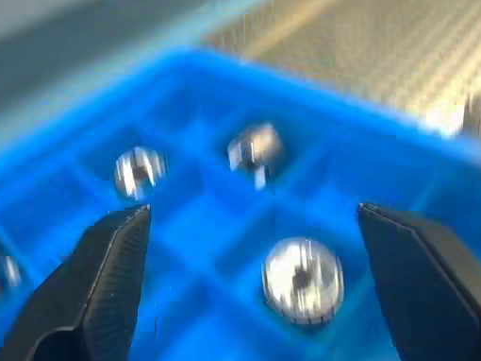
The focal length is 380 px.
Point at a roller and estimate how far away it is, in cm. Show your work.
Location: (301, 281)
Edges: (261, 282), (342, 282)
Size in the image = 342 - 261 = 81 px
Actual size ≈ 3.4 cm
Depth = focal length * actual size / size in the image = 380 * 3.4 / 81 = 16.0 cm
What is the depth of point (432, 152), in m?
0.167
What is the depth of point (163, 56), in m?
0.248
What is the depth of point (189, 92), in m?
0.251
